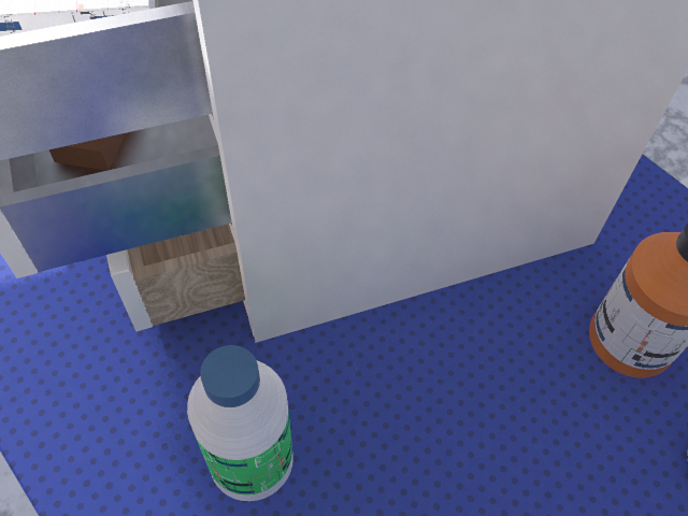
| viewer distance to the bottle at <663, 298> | 47 cm |
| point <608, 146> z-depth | 50 cm |
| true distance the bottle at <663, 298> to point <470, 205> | 14 cm |
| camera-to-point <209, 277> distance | 52 cm |
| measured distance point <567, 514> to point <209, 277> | 29 cm |
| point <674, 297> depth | 47 cm |
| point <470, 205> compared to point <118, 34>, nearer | point <118, 34> |
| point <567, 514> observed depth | 49 cm |
